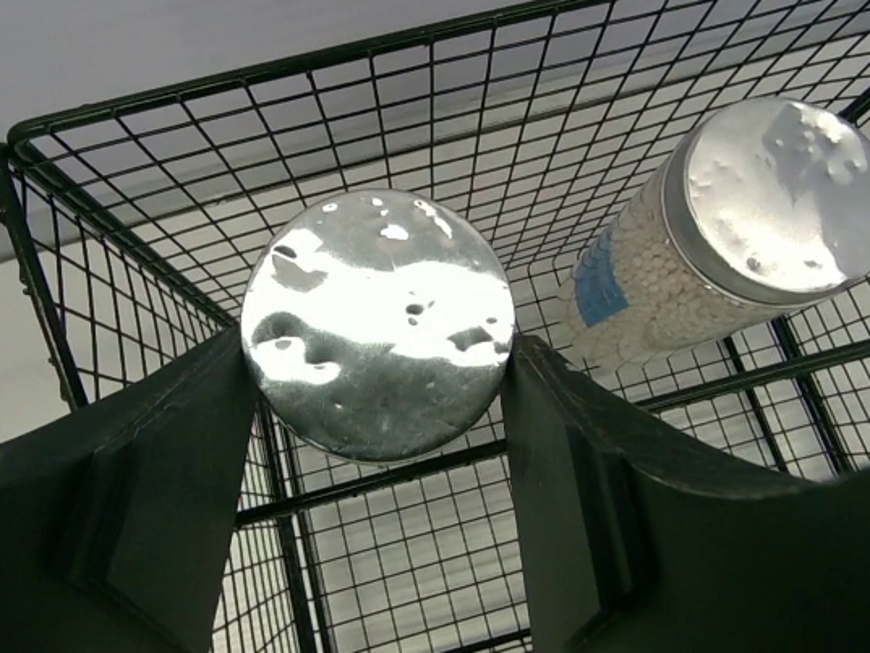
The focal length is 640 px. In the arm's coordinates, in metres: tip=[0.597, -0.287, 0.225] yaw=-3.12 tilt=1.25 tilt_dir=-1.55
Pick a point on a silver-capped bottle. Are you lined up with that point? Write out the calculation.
Silver-capped bottle: at (378, 310)
Going straight down, the gripper lands at: (376, 346)
Error right in the image: about 0.001 m
Error up in the image: about 0.002 m
Image right, in the arm's axes = (cos(yaw), sin(yaw)) = (cos(-3.12), sin(-3.12)) = (-1.000, -0.022)
Image up, in the arm's axes = (-sin(yaw), cos(yaw)) = (0.022, -1.000)
Move = error right * image right + error up * image up = 0.001 * (-1.000, -0.022) + 0.002 * (0.022, -1.000) = (-0.001, -0.002) m
Target = tip + move = (0.597, -0.287) + (-0.001, -0.002) = (0.596, -0.289) m
Length of the move = sqrt((-0.001)^2 + (-0.002)^2) = 0.002 m
Lined up (within 0.02 m)? 0.002 < 0.02, so yes
